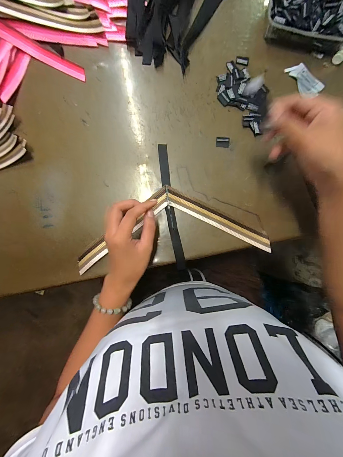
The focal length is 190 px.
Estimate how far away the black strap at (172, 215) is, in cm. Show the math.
Endpoints: (160, 144), (181, 270)
Actual span ≈ 23.0 cm
Apparent span = √((181 − 160)² + (270 − 144)²) = 128 px
Distance = focal length × actual span ÷ apparent span = 190 × 23.0 ÷ 128 = 34.1 cm
